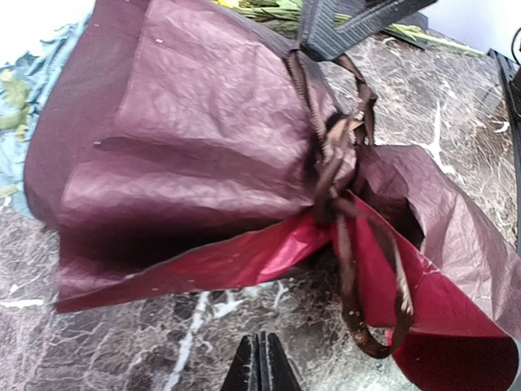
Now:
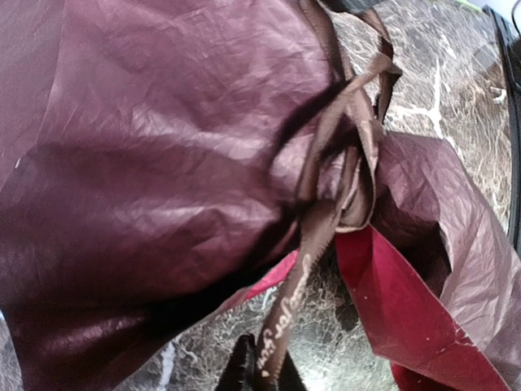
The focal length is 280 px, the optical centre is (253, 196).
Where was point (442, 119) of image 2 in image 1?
[442, 151]
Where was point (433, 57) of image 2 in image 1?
[434, 100]
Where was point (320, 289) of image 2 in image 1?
[328, 292]
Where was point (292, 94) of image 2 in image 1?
[285, 112]
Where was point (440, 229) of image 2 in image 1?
[410, 203]
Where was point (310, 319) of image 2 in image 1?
[318, 318]
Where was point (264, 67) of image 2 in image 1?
[264, 94]
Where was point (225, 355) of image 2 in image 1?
[237, 347]
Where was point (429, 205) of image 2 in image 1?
[399, 187]
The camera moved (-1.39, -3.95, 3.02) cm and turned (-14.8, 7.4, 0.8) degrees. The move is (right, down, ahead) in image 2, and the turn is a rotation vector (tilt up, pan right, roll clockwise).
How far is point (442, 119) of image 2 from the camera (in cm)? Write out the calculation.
In image 1: (442, 151)
Lens distortion: too large to triangulate
Estimated depth ≈ 21.0 cm
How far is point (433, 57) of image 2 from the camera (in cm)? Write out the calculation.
In image 1: (434, 100)
Lens distortion: too large to triangulate
Estimated depth ≈ 24.2 cm
